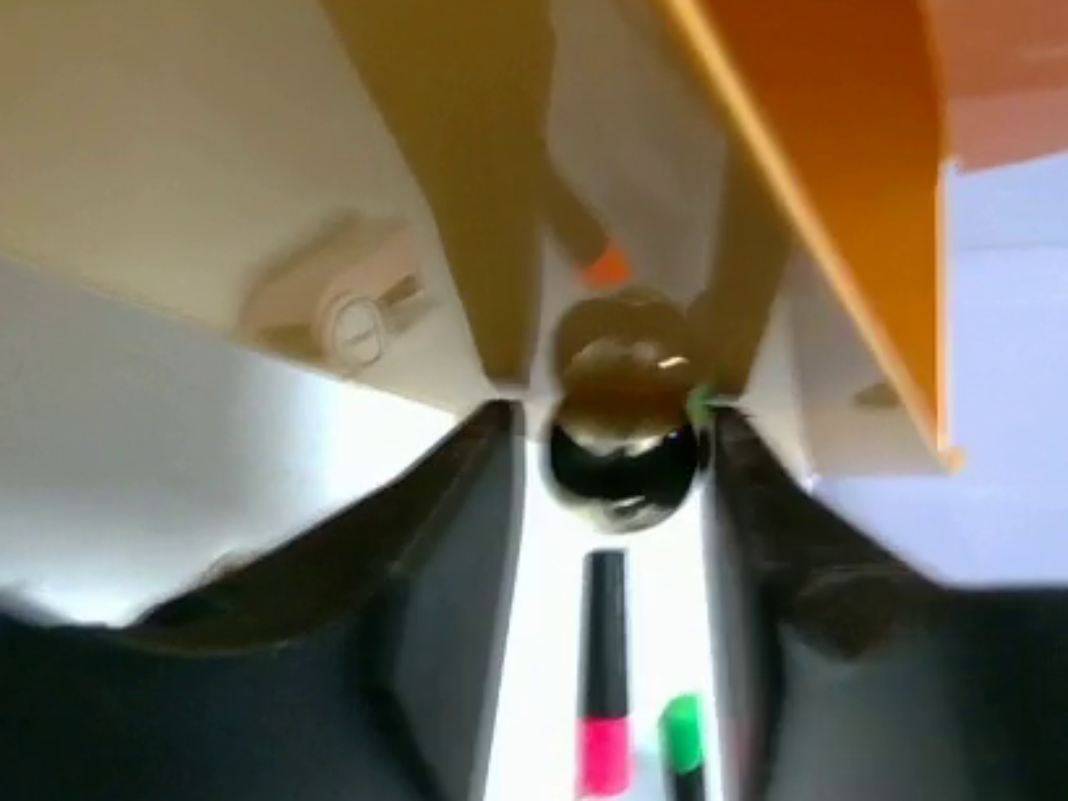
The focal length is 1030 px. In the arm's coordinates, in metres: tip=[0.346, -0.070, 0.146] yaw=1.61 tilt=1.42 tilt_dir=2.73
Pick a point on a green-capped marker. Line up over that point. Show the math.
Green-capped marker: at (680, 724)
Going straight down, the gripper lands at: (609, 425)
Error right in the image: about 0.414 m
Error up in the image: about -0.118 m
Image right, in the arm's axes = (cos(yaw), sin(yaw)) = (cos(1.61), sin(1.61)) = (-0.039, 0.999)
Image up, in the arm's axes = (-sin(yaw), cos(yaw)) = (-0.999, -0.039)
Move = error right * image right + error up * image up = 0.414 * (-0.039, 0.999) + (-0.118) * (-0.999, -0.039) = (0.102, 0.418) m
Target = tip + move = (0.346, -0.070) + (0.102, 0.418) = (0.448, 0.348) m
Length of the move = sqrt(0.102^2 + 0.418^2) = 0.430 m
Lined up to begin with (within 0.02 m)? 0.430 >= 0.02, so no
